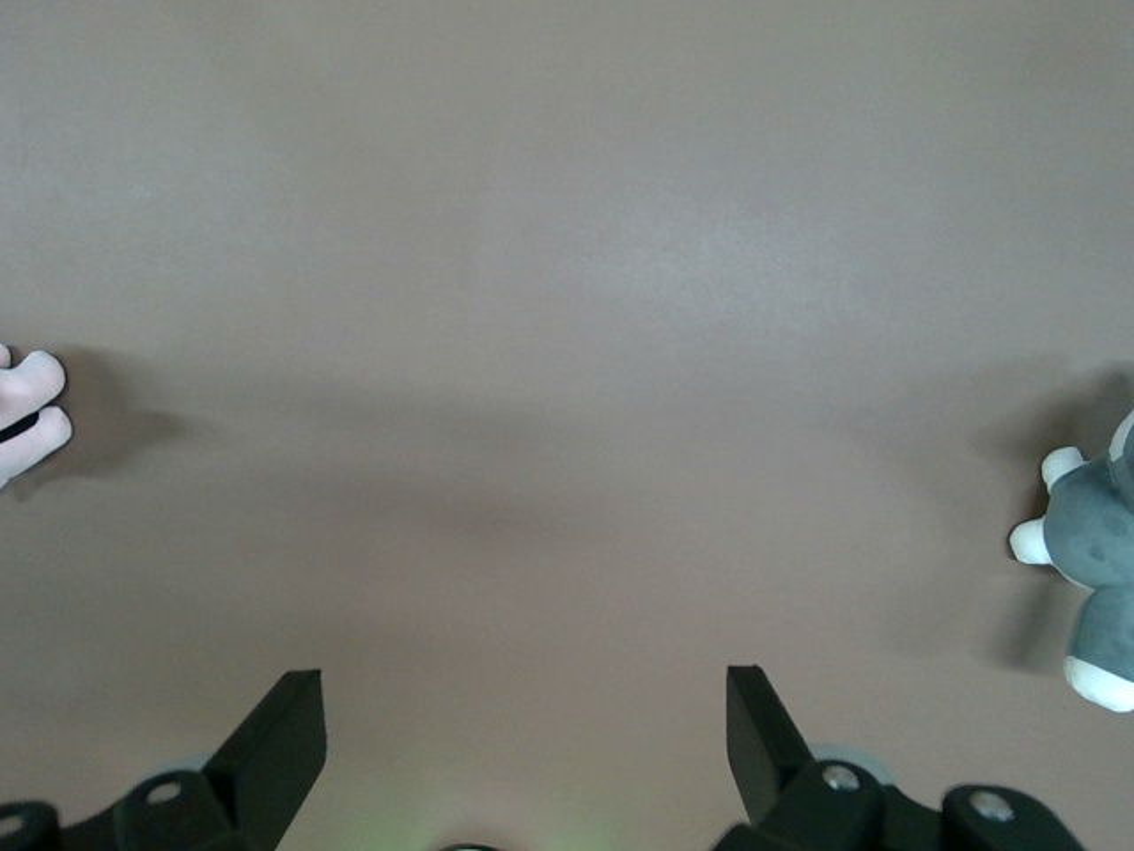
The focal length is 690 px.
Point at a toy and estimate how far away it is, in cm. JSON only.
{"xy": [32, 429], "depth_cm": 60.3}
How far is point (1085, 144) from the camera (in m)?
0.57
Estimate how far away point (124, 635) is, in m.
0.67
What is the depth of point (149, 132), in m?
0.60
